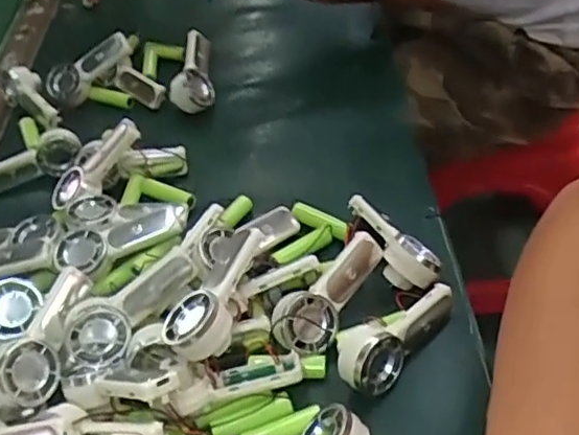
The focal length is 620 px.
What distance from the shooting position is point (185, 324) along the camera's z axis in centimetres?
36.5

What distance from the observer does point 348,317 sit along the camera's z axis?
0.418 m

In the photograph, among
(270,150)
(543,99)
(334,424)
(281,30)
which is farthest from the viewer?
(543,99)

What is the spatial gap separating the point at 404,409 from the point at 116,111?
1.345 ft

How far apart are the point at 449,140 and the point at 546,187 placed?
0.218 m

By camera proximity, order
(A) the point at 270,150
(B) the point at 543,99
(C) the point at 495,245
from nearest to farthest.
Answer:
(A) the point at 270,150 → (B) the point at 543,99 → (C) the point at 495,245

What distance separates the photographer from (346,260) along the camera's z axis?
41.0 cm

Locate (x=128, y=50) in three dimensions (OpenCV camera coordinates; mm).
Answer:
(-159, -164, 604)

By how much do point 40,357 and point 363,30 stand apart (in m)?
0.460

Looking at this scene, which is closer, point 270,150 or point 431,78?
point 270,150

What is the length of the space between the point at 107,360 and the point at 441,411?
211 millimetres

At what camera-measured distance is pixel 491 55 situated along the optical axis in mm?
755

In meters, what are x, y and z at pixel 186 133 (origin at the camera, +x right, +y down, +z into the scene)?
(-0.097, -0.079, 0.581)

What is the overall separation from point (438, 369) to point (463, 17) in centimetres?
51.7

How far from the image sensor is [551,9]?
72.2 centimetres

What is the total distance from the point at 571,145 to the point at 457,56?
0.268 m

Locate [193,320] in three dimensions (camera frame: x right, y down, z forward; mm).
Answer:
(-56, 61, 364)

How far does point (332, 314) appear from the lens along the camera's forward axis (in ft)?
1.310

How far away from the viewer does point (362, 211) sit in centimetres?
45.8

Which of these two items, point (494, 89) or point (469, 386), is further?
point (494, 89)

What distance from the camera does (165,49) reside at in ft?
2.074

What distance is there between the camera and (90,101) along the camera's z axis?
2.042ft
